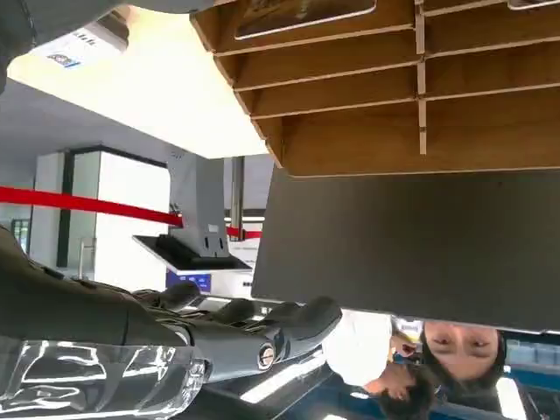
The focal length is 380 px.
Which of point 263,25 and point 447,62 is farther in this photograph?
point 447,62

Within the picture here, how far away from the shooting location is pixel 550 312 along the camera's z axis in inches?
10.94

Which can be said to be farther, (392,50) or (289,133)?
(289,133)

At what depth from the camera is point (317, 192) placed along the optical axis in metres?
0.38

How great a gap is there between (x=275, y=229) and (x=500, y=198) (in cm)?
19.3

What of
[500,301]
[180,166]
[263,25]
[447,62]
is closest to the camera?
[263,25]

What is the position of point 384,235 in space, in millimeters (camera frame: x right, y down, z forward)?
(90, 22, 338)

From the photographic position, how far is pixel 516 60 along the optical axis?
0.20 meters

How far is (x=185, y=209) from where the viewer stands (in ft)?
4.98

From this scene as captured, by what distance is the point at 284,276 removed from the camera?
354mm

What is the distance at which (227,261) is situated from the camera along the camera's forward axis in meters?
1.54

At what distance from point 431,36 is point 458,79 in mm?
32

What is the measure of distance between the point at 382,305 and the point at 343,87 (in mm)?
180

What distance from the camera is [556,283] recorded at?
0.28 meters

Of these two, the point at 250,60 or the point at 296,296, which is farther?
the point at 296,296

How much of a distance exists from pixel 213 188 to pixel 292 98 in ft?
4.45

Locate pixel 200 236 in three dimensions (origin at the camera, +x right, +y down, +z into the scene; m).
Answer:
(-0.317, 0.106, 1.482)

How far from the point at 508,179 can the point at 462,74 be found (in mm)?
156

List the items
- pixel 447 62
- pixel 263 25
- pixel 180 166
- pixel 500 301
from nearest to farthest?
pixel 263 25
pixel 447 62
pixel 500 301
pixel 180 166

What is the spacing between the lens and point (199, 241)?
1.48 metres

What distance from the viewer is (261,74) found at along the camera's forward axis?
217 millimetres

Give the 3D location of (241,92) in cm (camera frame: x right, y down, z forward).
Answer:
(-2.3, -7.1, 22.8)

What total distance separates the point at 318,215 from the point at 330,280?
64 mm
